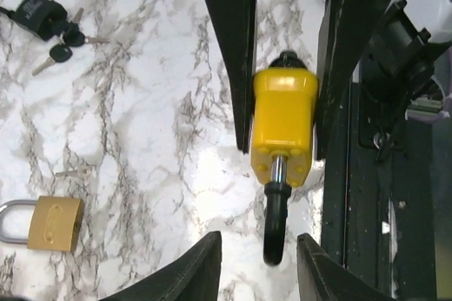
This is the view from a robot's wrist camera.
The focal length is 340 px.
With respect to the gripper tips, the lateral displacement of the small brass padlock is 25.7 cm to the left.
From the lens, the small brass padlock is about 40.8 cm away.
